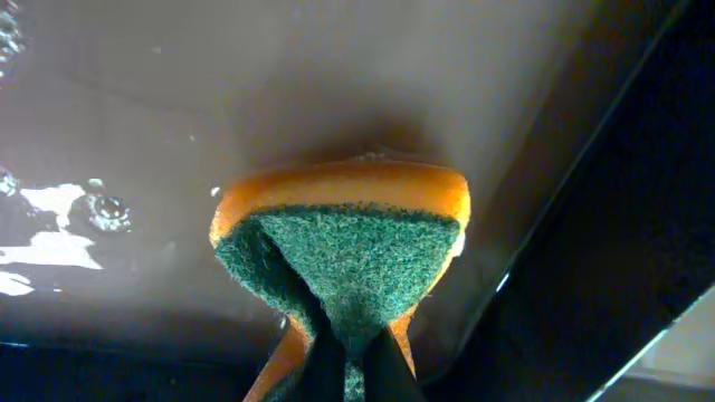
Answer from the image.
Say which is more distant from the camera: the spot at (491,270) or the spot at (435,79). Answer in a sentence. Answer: It would be the spot at (491,270).
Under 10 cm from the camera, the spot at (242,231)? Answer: Yes
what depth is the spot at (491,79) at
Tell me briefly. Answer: Around 8.3 cm.
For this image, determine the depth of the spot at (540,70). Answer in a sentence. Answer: Its depth is about 8.3 cm.
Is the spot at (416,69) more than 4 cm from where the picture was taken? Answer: Yes
